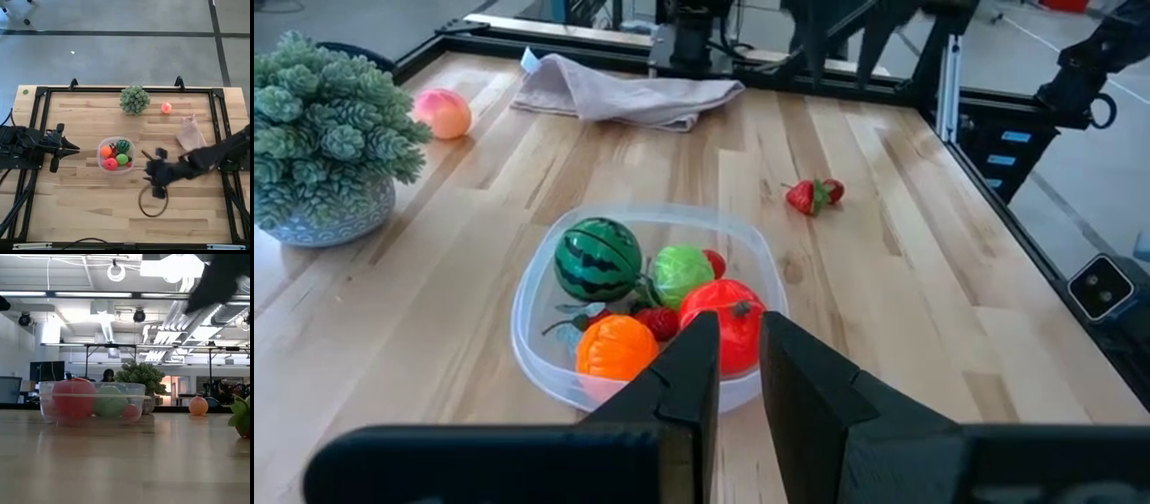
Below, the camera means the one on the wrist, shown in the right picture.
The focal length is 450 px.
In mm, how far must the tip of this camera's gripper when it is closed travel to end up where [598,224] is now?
229

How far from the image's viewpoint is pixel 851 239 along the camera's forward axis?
0.45 m

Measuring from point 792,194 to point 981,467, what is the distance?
17.72 inches

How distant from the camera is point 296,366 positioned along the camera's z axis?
28.2 cm

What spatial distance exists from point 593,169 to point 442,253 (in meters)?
0.18

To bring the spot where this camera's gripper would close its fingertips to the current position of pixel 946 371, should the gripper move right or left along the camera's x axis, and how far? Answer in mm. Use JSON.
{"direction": "right", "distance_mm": 168}

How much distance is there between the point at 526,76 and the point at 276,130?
0.35m

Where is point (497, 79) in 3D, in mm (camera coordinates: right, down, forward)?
(-296, -252, 639)

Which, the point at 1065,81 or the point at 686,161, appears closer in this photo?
the point at 686,161

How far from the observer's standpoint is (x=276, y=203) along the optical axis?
0.29 m

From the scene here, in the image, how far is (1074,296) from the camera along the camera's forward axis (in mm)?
397

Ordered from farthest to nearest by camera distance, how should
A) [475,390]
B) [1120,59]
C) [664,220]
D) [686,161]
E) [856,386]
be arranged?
[1120,59], [686,161], [664,220], [475,390], [856,386]

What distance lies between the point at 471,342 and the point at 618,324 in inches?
4.69

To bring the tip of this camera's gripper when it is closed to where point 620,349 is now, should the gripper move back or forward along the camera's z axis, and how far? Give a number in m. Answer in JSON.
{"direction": "forward", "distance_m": 0.147}

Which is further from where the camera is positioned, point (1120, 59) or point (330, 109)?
point (1120, 59)

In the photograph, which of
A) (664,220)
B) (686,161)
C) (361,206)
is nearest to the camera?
(361,206)

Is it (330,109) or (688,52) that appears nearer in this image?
(330,109)

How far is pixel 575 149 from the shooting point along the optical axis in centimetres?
52.0

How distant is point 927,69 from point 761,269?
511 mm

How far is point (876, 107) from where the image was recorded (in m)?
0.71

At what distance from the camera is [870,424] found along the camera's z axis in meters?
0.06

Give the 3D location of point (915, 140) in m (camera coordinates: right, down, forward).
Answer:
(0.296, -0.163, 0.635)

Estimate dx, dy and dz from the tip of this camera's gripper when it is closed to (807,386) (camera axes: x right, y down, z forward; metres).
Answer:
(0.006, 0.002, -0.038)

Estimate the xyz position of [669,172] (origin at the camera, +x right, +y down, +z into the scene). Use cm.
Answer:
(-4.1, -9.5, 50.6)

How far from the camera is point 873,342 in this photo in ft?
1.15

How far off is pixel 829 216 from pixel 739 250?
0.12 meters

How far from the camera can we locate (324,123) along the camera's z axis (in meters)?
0.30
